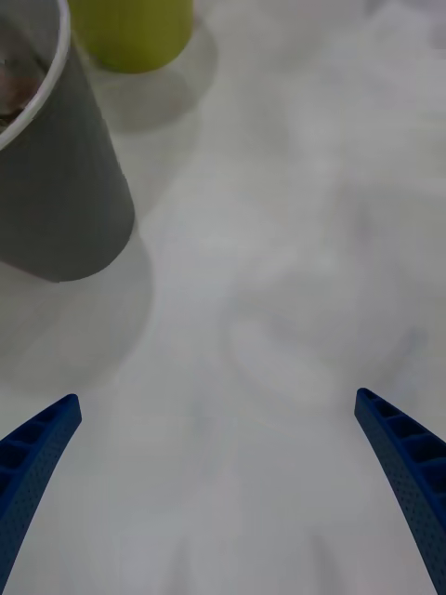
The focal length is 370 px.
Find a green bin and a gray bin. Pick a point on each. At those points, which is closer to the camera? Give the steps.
Green bin: pixel (135, 33), depth ≈ 43.3 cm
Gray bin: pixel (56, 187), depth ≈ 25.6 cm
Comparison: 25.6 < 43.3
Closer to the camera: gray bin
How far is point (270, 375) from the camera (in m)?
0.38
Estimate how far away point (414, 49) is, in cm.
47.0
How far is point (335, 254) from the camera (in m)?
0.41
